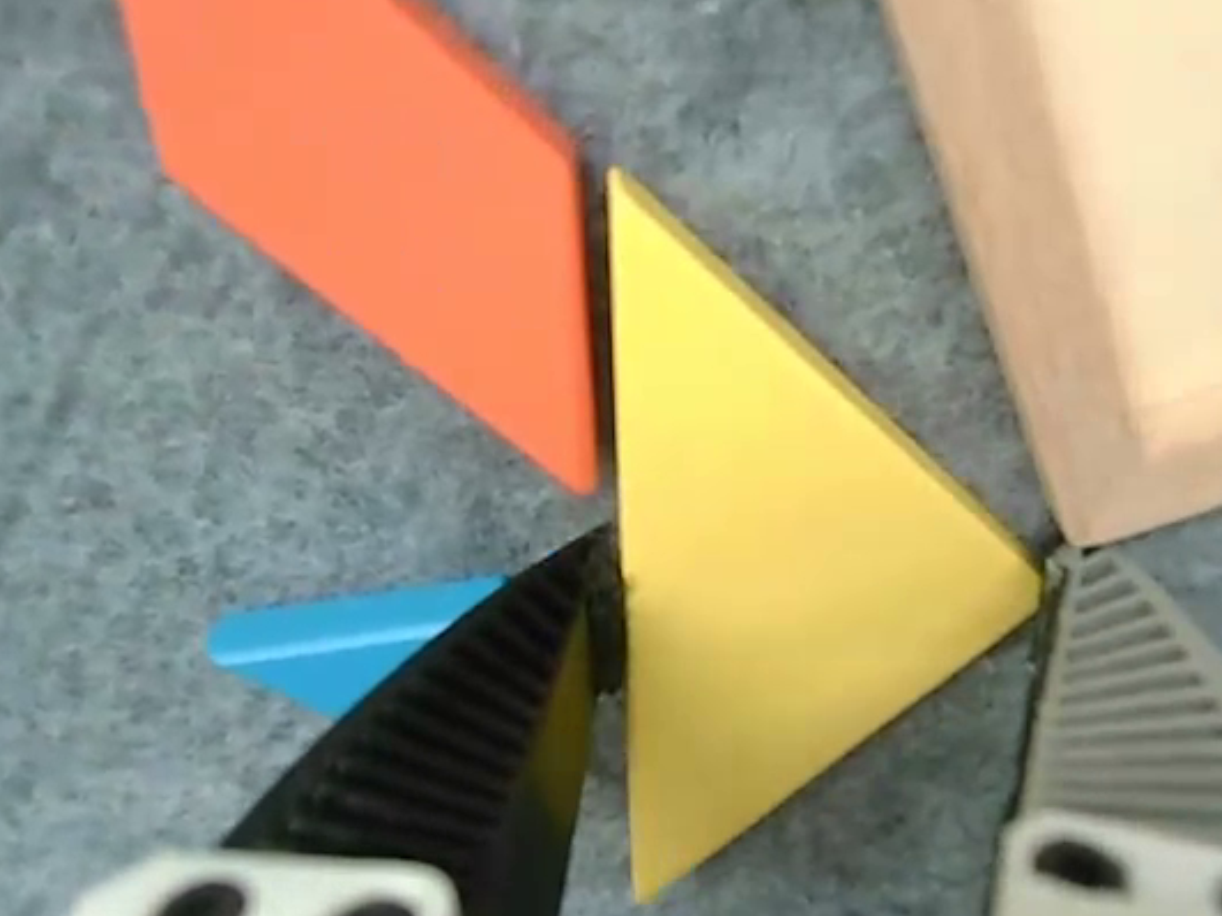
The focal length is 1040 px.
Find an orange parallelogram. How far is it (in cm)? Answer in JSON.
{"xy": [353, 153], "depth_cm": 8.7}
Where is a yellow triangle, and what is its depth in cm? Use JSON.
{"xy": [765, 518], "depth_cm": 10.9}
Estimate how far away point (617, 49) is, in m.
0.093
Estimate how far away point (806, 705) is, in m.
0.122
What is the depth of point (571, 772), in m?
0.107
